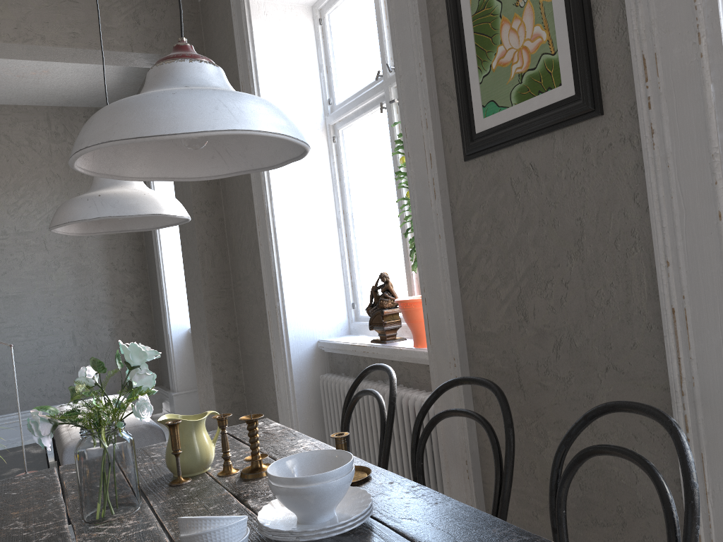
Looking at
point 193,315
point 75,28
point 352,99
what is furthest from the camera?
point 193,315

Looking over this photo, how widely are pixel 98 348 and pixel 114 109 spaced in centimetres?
624

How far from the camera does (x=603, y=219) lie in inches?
58.5

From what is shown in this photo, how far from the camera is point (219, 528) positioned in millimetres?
1091

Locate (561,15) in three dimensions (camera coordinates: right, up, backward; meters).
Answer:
(0.42, 0.62, -1.52)

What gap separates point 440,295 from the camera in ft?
6.71

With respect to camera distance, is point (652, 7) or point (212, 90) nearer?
point (212, 90)

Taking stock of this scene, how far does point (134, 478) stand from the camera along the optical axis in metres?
1.49

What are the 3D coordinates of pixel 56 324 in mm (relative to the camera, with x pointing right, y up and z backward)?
(-3331, -542, -6280)

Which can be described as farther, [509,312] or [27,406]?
[27,406]

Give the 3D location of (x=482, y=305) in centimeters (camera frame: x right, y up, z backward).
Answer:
(29, -11, -191)

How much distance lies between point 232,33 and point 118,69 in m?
2.51

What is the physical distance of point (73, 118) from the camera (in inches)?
255

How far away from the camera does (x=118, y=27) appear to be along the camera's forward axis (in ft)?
12.7

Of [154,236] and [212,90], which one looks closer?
[212,90]

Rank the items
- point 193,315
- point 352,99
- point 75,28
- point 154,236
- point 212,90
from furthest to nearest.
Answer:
point 154,236 > point 193,315 > point 75,28 > point 352,99 > point 212,90

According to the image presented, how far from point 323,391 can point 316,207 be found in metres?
1.00

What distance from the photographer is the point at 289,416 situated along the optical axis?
337cm

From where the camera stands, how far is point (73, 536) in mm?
3405

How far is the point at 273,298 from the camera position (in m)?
3.40

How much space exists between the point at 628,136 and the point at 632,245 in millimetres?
245

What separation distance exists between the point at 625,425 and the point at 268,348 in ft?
8.18

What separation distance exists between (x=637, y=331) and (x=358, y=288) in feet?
7.12
